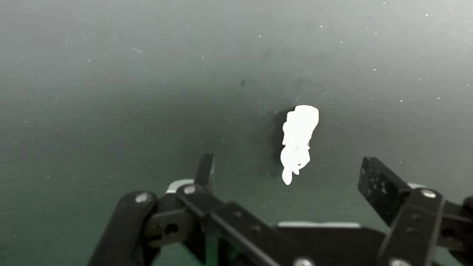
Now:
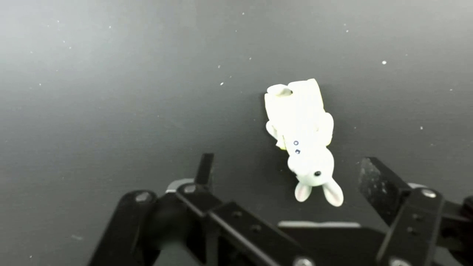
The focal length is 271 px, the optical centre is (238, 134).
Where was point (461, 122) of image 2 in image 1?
[454, 17]
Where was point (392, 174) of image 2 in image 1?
on the gripper
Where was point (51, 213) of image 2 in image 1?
[119, 22]
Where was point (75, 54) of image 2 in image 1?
out of view
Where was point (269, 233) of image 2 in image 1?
on the gripper
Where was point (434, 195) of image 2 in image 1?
on the gripper
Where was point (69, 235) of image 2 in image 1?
[131, 47]
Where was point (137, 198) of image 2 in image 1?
on the gripper
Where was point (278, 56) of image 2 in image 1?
out of view
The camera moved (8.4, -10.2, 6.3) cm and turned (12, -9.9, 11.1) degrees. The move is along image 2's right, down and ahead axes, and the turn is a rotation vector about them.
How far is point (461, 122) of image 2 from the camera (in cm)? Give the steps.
In image 1: (454, 17)
Lens distortion: small
With the camera's turn undone = (454, 17) rotated by (-12, 9.9, -11.1) degrees = (493, 21)
Parallax in y = 21 - 122 = -101 px
Pixels from centre = 21 - 134 = -113 px
Depth = (focal length * move down - pixels from centre * move ahead) / parallax = (271 * (-10.2) - (-113) * 6.3) / (-101) = (-2764.2 - (-711.9)) / (-101) = -2052.3 / (-101) = 20.3 cm
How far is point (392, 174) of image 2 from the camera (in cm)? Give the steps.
In image 1: it moves with the camera, so can't triangulate
Depth ≈ 13.3 cm
